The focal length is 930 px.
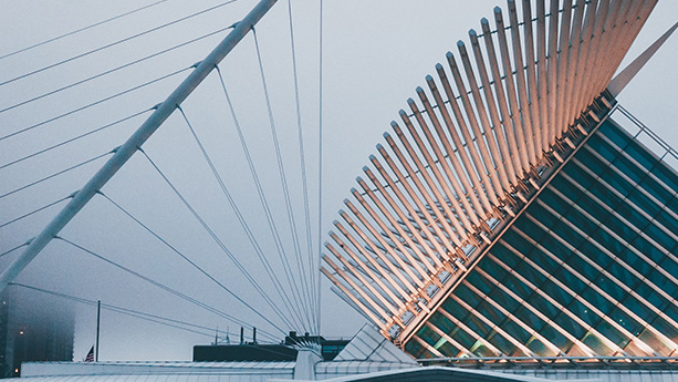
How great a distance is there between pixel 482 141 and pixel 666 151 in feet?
30.0

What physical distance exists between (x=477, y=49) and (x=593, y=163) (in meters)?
9.32

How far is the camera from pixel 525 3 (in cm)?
2758

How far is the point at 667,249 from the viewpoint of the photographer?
34161 mm

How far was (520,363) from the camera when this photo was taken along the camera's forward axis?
1309 inches

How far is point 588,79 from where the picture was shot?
32.3 metres

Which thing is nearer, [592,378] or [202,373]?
[592,378]

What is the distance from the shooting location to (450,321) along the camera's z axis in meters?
34.6

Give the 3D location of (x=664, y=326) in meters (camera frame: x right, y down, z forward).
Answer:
(11.95, 4.98, 33.09)

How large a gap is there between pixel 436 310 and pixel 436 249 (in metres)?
2.29

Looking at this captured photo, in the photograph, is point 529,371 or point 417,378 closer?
point 417,378

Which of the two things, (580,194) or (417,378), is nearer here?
(417,378)

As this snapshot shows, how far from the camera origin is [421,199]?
3445 centimetres

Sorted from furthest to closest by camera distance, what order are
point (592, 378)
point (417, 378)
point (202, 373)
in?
1. point (202, 373)
2. point (592, 378)
3. point (417, 378)

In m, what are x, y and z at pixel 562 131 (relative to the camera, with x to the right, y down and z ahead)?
(8.63, -2.30, 35.00)

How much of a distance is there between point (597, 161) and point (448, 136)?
6.98 meters

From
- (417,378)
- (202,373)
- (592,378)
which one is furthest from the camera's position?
(202,373)

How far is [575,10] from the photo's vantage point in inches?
1084

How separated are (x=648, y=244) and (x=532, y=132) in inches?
263

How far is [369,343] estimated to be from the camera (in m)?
36.0

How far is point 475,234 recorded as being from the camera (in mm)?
34603

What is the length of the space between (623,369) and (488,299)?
5.53m

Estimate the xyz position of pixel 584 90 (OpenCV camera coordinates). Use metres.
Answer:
(9.01, -3.69, 33.13)
